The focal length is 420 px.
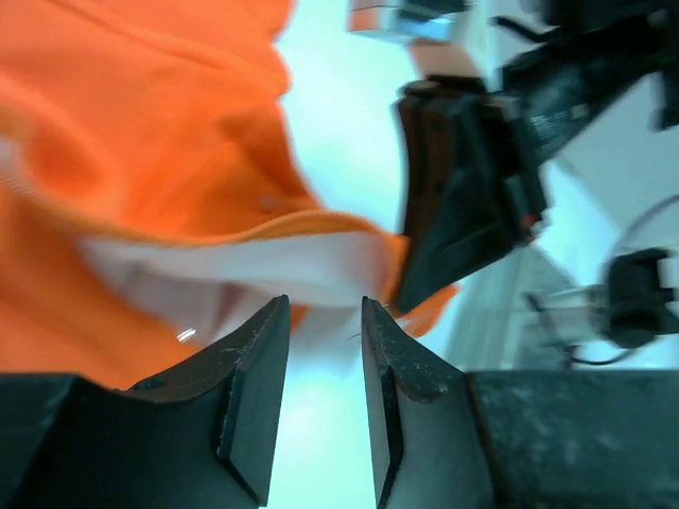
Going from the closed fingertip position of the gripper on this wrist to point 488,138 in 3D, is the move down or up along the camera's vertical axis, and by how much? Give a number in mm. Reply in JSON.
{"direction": "up", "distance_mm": 78}

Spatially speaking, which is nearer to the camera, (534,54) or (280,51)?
(534,54)

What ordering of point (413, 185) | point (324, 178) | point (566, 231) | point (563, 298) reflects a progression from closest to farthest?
point (413, 185) → point (324, 178) → point (563, 298) → point (566, 231)

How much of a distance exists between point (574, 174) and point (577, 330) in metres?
0.310

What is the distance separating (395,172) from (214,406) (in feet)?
1.399

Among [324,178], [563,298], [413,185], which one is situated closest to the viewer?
[413,185]

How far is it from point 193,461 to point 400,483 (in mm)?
35

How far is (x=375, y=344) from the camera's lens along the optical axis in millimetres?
101

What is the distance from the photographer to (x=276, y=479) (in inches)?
12.16

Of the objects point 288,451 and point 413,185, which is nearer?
point 413,185

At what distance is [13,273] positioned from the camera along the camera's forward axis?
0.785 ft

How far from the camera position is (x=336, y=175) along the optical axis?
425mm

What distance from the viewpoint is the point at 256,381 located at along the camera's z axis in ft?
0.321

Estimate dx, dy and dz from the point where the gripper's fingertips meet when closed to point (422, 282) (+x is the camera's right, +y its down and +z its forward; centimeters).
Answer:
(5.4, -0.2, 9.8)

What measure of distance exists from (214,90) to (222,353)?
11.56 inches

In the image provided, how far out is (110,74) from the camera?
0.969ft

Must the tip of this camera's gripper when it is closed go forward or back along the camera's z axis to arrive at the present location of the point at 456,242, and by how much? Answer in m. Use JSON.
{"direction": "forward", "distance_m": 0.092}

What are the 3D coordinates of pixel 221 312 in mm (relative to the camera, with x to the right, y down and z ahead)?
(-90, 42, 305)

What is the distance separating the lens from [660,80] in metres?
0.226

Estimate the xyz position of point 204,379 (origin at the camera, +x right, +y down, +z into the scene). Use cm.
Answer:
(-2.6, 2.3, 7.7)

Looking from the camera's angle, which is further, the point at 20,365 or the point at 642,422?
the point at 20,365

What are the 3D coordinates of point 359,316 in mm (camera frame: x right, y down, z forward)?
(14, 57, 387)

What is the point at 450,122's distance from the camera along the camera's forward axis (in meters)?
0.203

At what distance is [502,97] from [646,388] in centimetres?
19.1

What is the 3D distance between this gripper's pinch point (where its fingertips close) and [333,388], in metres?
0.226

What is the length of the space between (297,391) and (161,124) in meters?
0.232

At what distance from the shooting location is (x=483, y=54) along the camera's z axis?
7.81 inches
